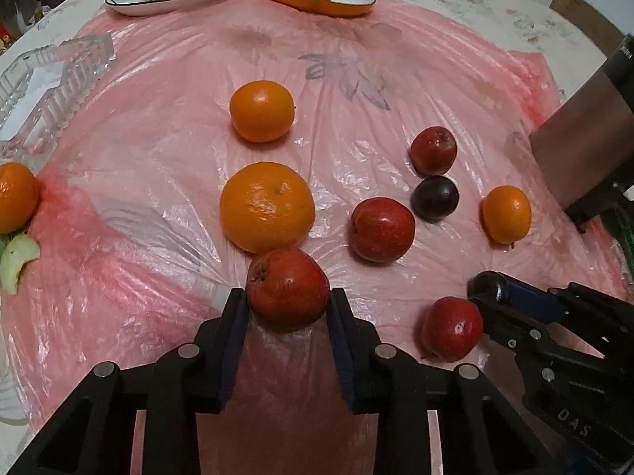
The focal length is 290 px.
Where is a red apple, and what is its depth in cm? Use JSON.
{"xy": [288, 289], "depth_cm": 10.2}
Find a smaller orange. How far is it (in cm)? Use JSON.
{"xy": [261, 110], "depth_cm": 14.7}
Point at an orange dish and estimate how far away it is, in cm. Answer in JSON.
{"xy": [313, 5], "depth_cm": 26.6}
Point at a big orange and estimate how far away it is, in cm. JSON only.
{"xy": [267, 207], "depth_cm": 12.1}
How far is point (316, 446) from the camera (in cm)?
9.2
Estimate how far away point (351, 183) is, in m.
0.156
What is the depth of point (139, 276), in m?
0.116
